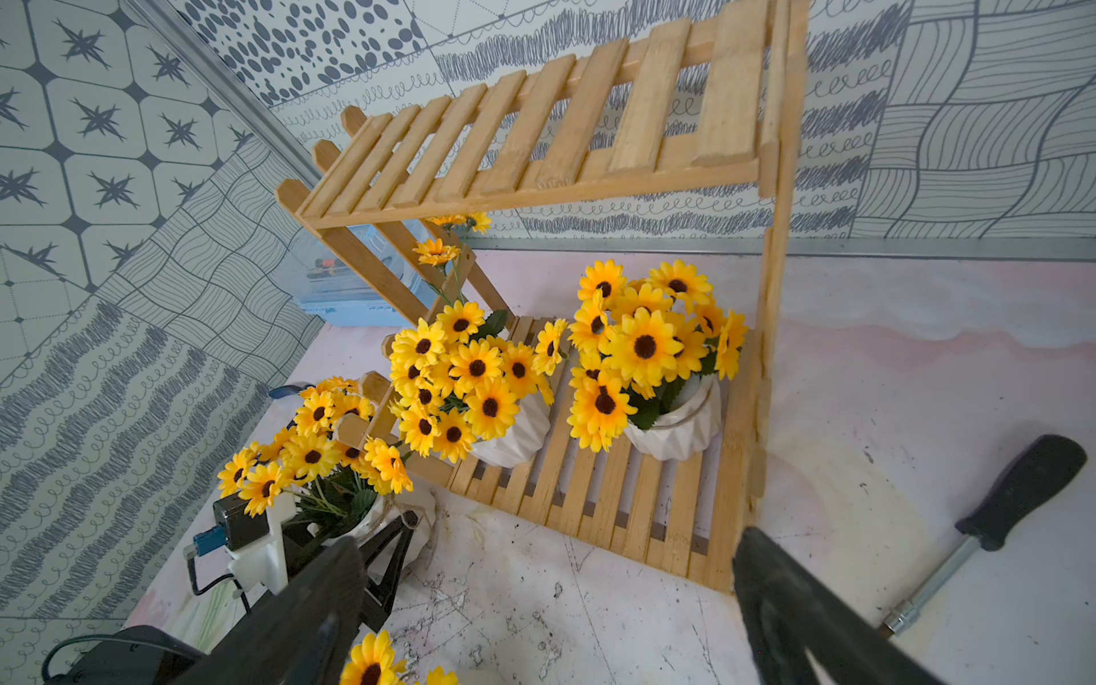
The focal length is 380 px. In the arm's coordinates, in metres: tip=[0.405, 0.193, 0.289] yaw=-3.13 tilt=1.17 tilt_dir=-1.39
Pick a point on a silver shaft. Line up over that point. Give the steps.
Silver shaft: at (903, 615)
Where the gripper would land: (675, 629)
Gap right in the image ≈ 0.142 m
Gap up in the image ≈ 0.003 m
Image right, in the arm's axes = (cos(yaw), sin(yaw)) = (cos(-3.13), sin(-3.13)) = (-1.000, -0.012)
Image up, in the arm's axes = (-sin(yaw), cos(yaw)) = (0.012, -1.000)
Move = gap right × image right + gap up × image up = 0.142 × (-1.000, -0.012) + 0.003 × (0.012, -1.000) = (-0.142, -0.005) m
Goal = tip + move = (0.405, 0.193) + (-0.142, -0.005) = (0.263, 0.188) m
Distance to move = √((-0.142)² + (-0.005)²) = 0.142 m
Lined up before moving (within 0.02 m)? 0.142 ≥ 0.02, so no
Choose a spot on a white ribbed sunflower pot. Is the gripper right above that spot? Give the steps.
White ribbed sunflower pot: at (515, 448)
Where the gripper would land: (675, 629)
Gap right in the image ≈ -0.114 m
Gap up in the image ≈ 0.128 m
Image right, in the arm's axes = (cos(yaw), sin(yaw)) = (cos(-3.13), sin(-3.13)) = (-1.000, -0.012)
Image up, in the arm's axes = (-sin(yaw), cos(yaw)) = (0.012, -1.000)
Move = gap right × image right + gap up × image up = -0.114 × (-1.000, -0.012) + 0.128 × (0.012, -1.000) = (0.116, -0.127) m
Goal = tip + move = (0.405, 0.193) + (0.116, -0.127) = (0.521, 0.066) m
Distance to move = √(0.116² + (-0.127)²) = 0.172 m
Lined up (within 0.02 m)? 0.172 ≥ 0.02, so no
